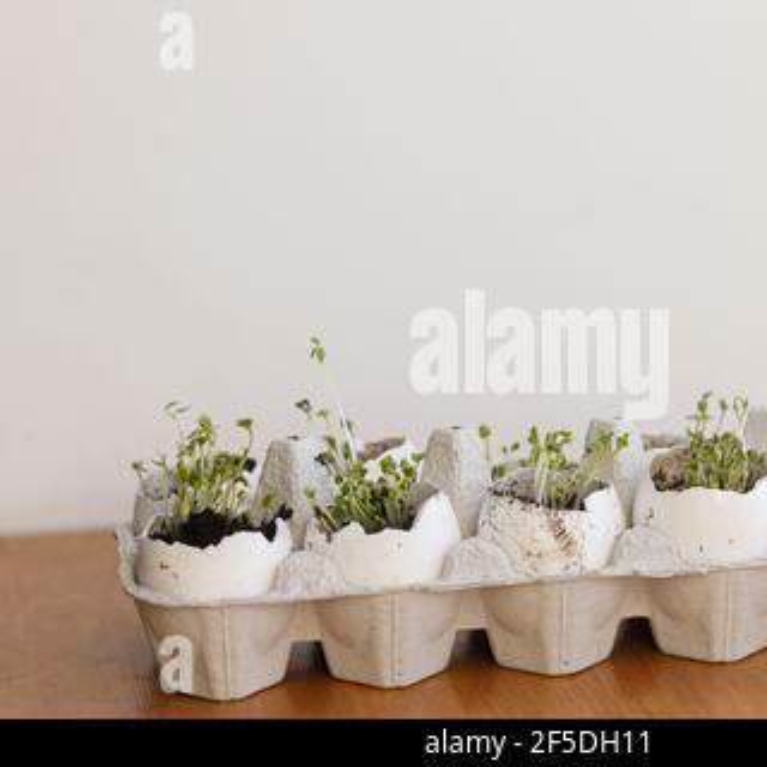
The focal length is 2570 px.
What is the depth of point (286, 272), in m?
0.900
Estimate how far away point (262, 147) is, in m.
0.890
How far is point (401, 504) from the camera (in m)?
0.754
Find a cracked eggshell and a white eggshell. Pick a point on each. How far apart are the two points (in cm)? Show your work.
Cracked eggshell: pixel (717, 518), depth ≈ 75.5 cm
White eggshell: pixel (214, 566), depth ≈ 72.5 cm
Difference in the image plane ≈ 14.5 cm
Depth difference = 75.5 - 72.5 = 3.0 cm
Total distance = sqrt(difference in the image plane^2 + depth difference^2) = sqrt(14.5^2 + 3.0^2) = 14.8 cm
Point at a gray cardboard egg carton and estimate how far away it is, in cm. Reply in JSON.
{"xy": [550, 612], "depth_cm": 74.5}
